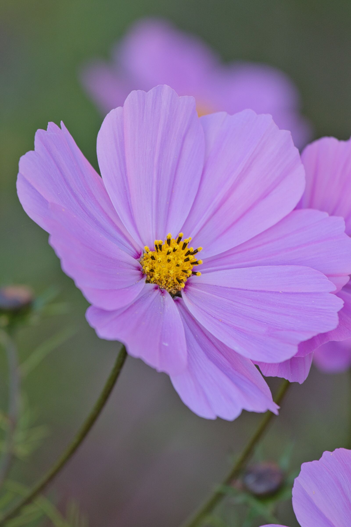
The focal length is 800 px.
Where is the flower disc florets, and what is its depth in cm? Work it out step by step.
Location: (170, 263)
Edges: (146, 281), (201, 247)
Size in pixels = √((201 − 146)² + (281 − 247)²) = 65 px
Actual size ≈ 1.2 cm
Depth = focal length × actual size / size in pixels = 800 × 1.2 / 65 = 14.8 cm
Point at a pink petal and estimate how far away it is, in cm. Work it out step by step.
Location: (152, 162)
Edges: (149, 244), (154, 89)
Size in pixels = √((154 − 149)² + (244 − 89)²) = 155 px
Actual size ≈ 2.9 cm
Depth = focal length × actual size / size in pixels = 800 × 2.9 / 155 = 15.0 cm
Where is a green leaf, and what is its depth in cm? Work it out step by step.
Location: (45, 350)
Edges: (20, 372), (72, 327)
Size in pixels = √((72 − 20)² + (372 − 327)²) = 69 px
Actual size ≈ 1.6 cm
Depth = focal length × actual size / size in pixels = 800 × 1.6 / 69 = 18.6 cm
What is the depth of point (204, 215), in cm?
15.5
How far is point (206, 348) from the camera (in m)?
0.14
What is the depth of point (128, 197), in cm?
15.0
